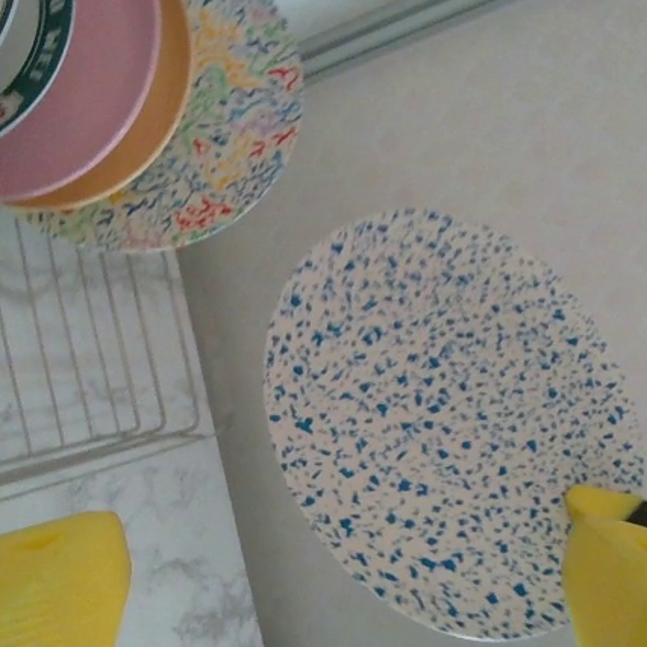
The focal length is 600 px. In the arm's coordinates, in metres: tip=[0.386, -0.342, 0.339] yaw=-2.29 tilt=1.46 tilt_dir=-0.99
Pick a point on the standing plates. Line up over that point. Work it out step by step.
Standing plates: pixel (56, 106)
Going straight down, the gripper lands: left of the picture
Error right in the picture: about -0.020 m, after correcting for the viewing angle (in raw pixels, the point is right of the landing spot)
Error up in the picture: about 0.275 m
Picture right, in the arm's axes = (cos(yaw), sin(yaw)) = (cos(-2.29), sin(-2.29)) = (-0.659, -0.752)
Picture up, in the arm's axes = (-sin(yaw), cos(yaw)) = (0.752, -0.659)
Move = error right * picture right + error up * picture up = -0.020 * (-0.659, -0.752) + 0.275 * (0.752, -0.659) = (0.220, -0.166) m
New position = tip + move = (0.386, -0.342) + (0.220, -0.166) = (0.606, -0.508) m
Length of the move = sqrt(0.220^2 + (-0.166)^2) = 0.276 m
Already lined up (within 0.02 m)? 0.276 >= 0.02, so no
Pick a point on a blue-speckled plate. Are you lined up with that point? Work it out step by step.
Blue-speckled plate: pixel (449, 411)
Going straight down, the gripper lands: left of the picture
Error right in the picture: about 0.186 m
Error up in the picture: about 0.171 m
Picture right, in the arm's axes = (cos(yaw), sin(yaw)) = (cos(-2.29), sin(-2.29)) = (-0.659, -0.752)
Picture up, in the arm's axes = (-sin(yaw), cos(yaw)) = (0.752, -0.659)
Move = error right * picture right + error up * picture up = 0.186 * (-0.659, -0.752) + 0.171 * (0.752, -0.659) = (0.006, -0.253) m
New position = tip + move = (0.386, -0.342) + (0.006, -0.253) = (0.392, -0.595) m
Length of the move = sqrt(0.006^2 + (-0.253)^2) = 0.253 m
Lined up (within 0.02 m)? 0.253 >= 0.02, so no
